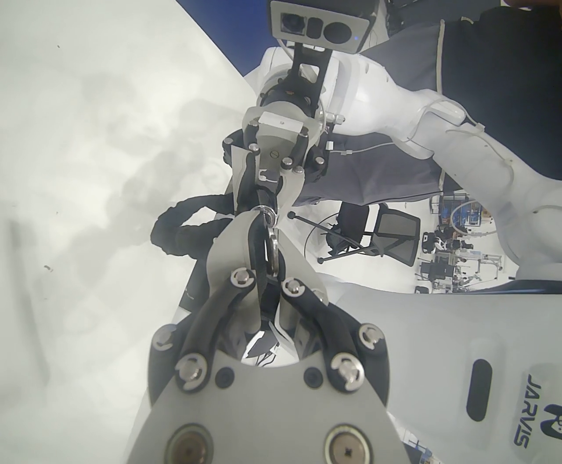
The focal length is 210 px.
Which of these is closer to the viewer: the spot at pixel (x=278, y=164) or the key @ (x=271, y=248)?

the key @ (x=271, y=248)

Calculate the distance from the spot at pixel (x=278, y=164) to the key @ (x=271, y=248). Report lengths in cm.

9.4 cm

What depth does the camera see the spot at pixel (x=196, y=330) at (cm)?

7.1 cm

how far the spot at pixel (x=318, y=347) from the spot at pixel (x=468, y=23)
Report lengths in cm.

71.0 cm

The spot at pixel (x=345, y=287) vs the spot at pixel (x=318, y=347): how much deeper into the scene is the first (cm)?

42.4 cm

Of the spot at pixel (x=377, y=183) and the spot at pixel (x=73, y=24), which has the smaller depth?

the spot at pixel (x=73, y=24)

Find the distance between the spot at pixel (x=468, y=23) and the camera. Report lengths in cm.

38.5 cm

